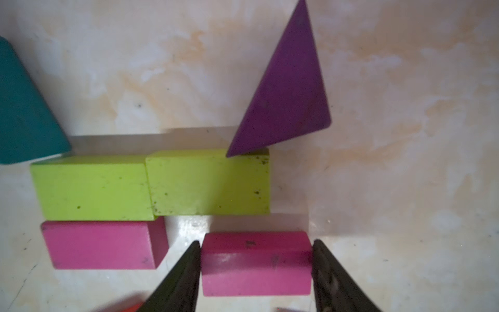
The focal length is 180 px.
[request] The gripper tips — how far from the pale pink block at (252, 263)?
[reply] 0.2 inches
